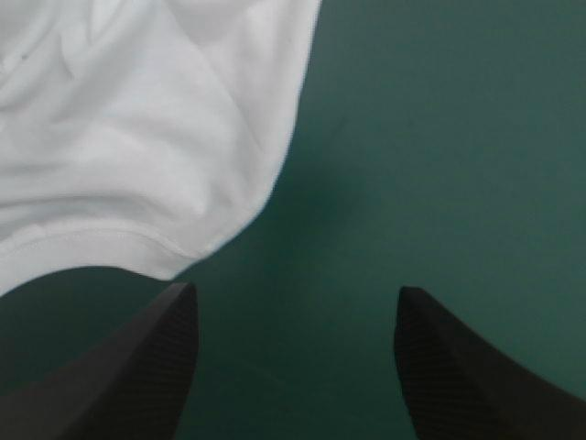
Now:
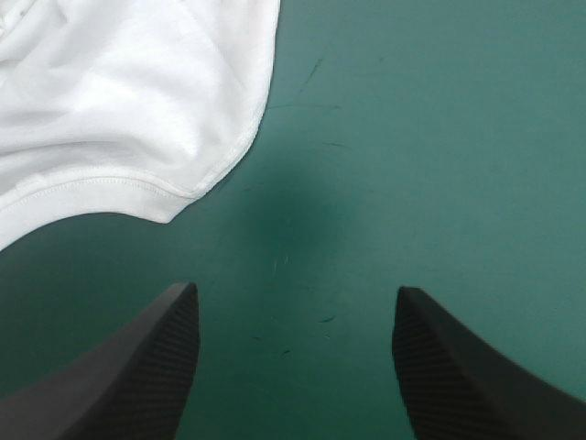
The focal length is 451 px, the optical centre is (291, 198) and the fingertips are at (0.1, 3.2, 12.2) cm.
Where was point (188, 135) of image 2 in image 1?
[197, 192]
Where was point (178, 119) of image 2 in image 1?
[188, 175]
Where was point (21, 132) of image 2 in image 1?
[20, 184]
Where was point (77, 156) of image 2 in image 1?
[78, 208]
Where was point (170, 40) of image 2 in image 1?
[184, 92]
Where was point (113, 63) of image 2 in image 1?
[121, 114]
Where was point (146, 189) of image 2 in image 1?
[150, 246]
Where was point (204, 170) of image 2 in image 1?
[213, 231]
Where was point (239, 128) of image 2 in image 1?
[252, 190]
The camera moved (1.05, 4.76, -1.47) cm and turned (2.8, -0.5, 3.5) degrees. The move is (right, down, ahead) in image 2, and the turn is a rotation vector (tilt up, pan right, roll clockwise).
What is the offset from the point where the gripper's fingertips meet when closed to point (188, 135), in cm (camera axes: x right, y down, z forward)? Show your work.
Same point in image 1: (197, 192)
Lens distortion: small
Without the rotation = (197, 192) rotated by (-2.8, 0.5, -3.5) degrees = (202, 220)
Shift in y = 220 - 135 = 85 px
Pixels from centre = 220 - 198 = 22 px
Depth = (focal length * move down - pixels from centre * move ahead) / shift = (451 * 4.76 - 22 * (-1.47)) / 85 = (2146.76 - (-32.34)) / 85 = 2179.1 / 85 = 25.6 cm
Right of the camera = (x - centre x) * depth / focal length = (188 - 291) * 25.6 / 451 = -5.8 cm
Down from the camera = (y - centre y) * depth / focal length = (135 - 198) * 25.6 / 451 = -3.6 cm
From the fingertips = (right, down, depth) - fingertips = (-5.8, -3.6, 25.6) - (0.1, 3.2, 12.2) = (-5.9, -6.8, 13.4) cm
Between the fingers? no
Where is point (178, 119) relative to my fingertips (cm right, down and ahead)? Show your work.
Same point in image 1: (188, 175)
Lens distortion: small
Without the rotation = (188, 175) rotated by (-2.8, 0.5, -3.5) degrees = (192, 203)
Shift in y = 203 - 119 = 84 px
Pixels from centre = 203 - 198 = 5 px
Depth = (focal length * move down - pixels from centre * move ahead) / shift = (451 * 4.76 - 5 * (-1.47)) / 84 = (2146.76 - (-7.35)) / 84 = 2154.11 / 84 = 25.6 cm
Right of the camera = (x - centre x) * depth / focal length = (178 - 291) * 25.6 / 451 = -6.4 cm
Down from the camera = (y - centre y) * depth / focal length = (119 - 198) * 25.6 / 451 = -4.5 cm
From the fingertips = (right, down, depth) - fingertips = (-6.4, -4.5, 25.6) - (0.1, 3.2, 12.2) = (-6.5, -7.7, 13.4) cm
Between the fingers? no
